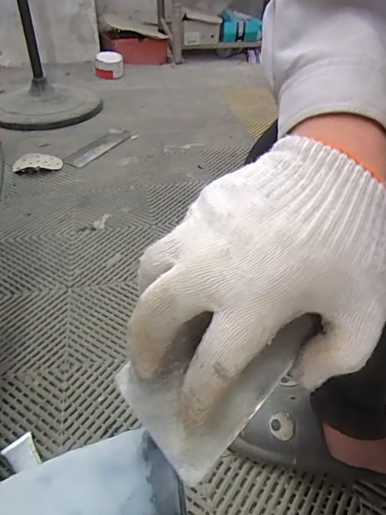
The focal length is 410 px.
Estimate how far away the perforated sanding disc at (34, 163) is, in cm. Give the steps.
Edges: (12, 166), (63, 162)
Actual span: about 15.5 cm
Span in the image = sqrt((63 - 12)^2 + (166 - 162)^2) = 51 px
Distance from the camera = focal length * actual span / span in the image = 410 * 15.5 / 51 = 124.6 cm
